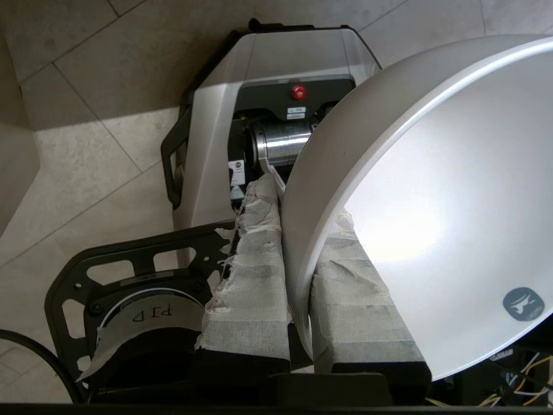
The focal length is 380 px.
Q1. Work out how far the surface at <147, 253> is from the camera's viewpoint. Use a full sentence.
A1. From the look of it, the surface at <147, 253> is 29.8 centimetres from the camera.

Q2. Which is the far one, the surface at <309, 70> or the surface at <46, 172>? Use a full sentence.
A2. In terms of distance to the camera, between the surface at <309, 70> and the surface at <46, 172> the larger belongs to the surface at <46, 172>.

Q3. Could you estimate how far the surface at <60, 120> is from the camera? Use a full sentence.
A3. The surface at <60, 120> appears at a camera distance of 88.3 centimetres.

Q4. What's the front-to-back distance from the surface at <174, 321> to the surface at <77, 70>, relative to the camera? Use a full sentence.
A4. The difference in camera distance, the surface at <77, 70> minus the surface at <174, 321>, is 60.6 centimetres.

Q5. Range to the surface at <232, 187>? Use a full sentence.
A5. The distance between the lens and the surface at <232, 187> is 86.1 centimetres.

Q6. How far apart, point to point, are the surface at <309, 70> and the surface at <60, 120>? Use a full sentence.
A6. The distance from the surface at <309, 70> to the surface at <60, 120> is 60.4 centimetres.

